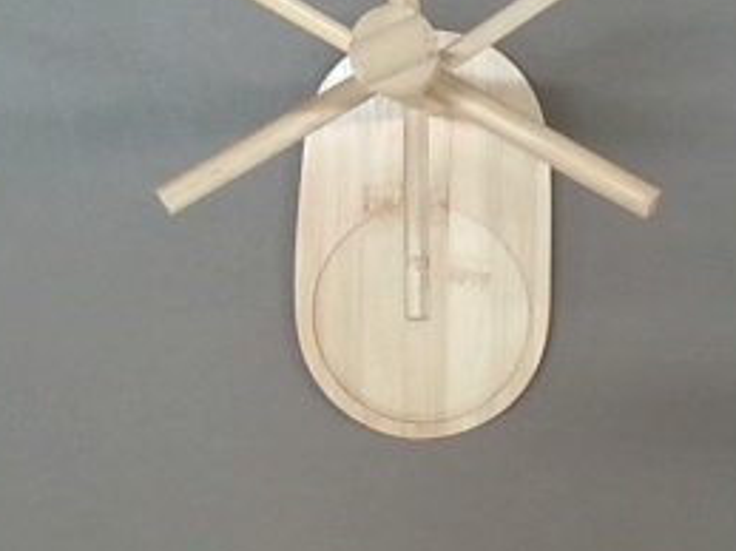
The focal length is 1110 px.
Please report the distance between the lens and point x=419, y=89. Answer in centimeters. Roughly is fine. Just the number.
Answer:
32
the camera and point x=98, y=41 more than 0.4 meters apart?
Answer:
Yes
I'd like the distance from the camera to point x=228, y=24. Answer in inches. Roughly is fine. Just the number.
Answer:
24
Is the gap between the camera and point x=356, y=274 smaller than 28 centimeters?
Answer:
No
